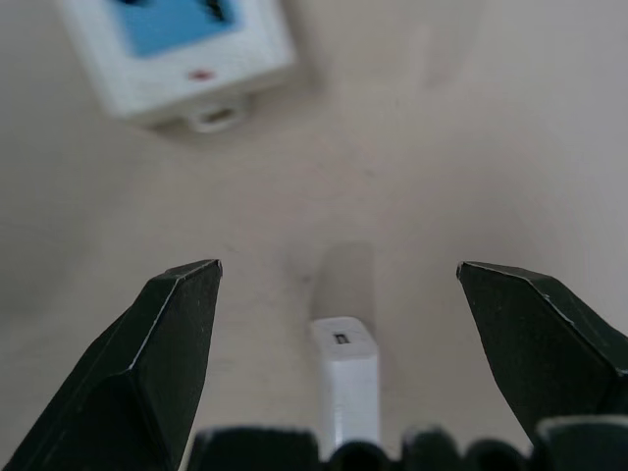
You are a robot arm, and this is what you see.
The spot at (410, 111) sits 16.3 centimeters from the camera.
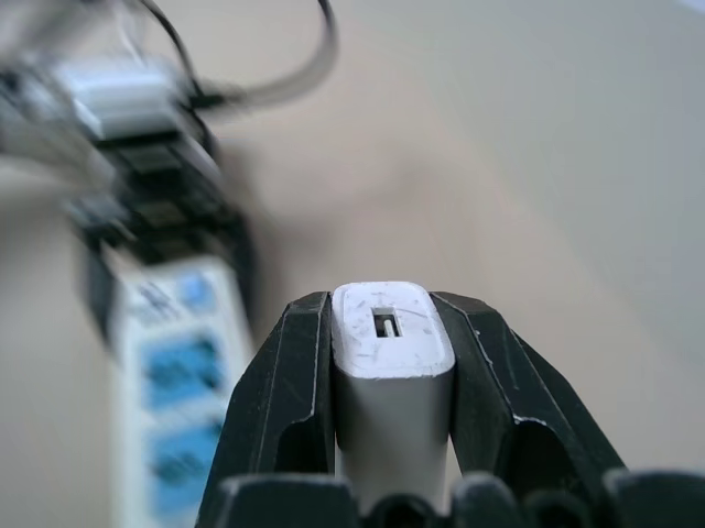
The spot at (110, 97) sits 18.8 centimeters from the camera.
